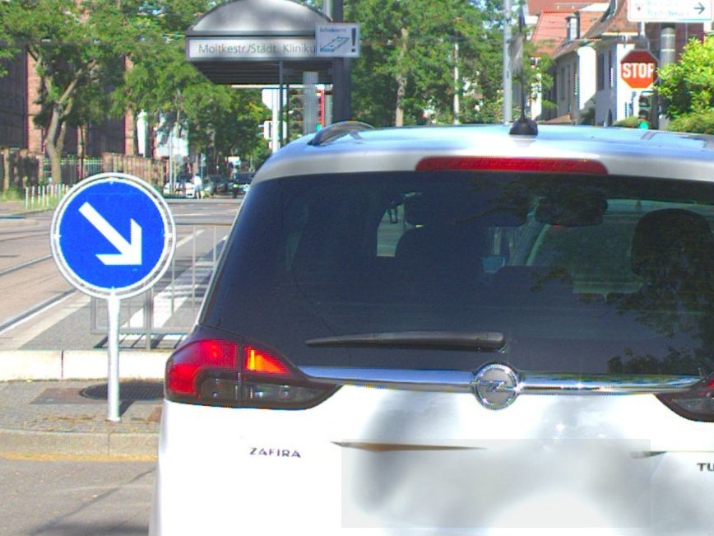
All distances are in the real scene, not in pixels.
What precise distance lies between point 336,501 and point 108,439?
8263 mm

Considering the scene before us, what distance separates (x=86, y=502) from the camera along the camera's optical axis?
505 inches

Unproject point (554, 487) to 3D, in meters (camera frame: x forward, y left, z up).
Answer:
(6.49, -0.46, -0.50)

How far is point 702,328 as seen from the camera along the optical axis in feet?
21.0

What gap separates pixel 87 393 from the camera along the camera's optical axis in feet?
55.8

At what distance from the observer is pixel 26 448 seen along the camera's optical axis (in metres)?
14.6

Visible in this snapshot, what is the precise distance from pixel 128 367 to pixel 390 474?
1150cm

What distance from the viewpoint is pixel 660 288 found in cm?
643

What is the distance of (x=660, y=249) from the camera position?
6.45m

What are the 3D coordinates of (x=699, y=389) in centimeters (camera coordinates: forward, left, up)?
(644, -78, -28)

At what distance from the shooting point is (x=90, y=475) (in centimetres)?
1382

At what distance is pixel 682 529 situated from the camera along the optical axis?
6.38 meters

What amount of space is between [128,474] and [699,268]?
25.6 ft

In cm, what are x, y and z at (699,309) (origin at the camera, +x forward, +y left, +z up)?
(640, -78, -9)

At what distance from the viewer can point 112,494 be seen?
42.7ft
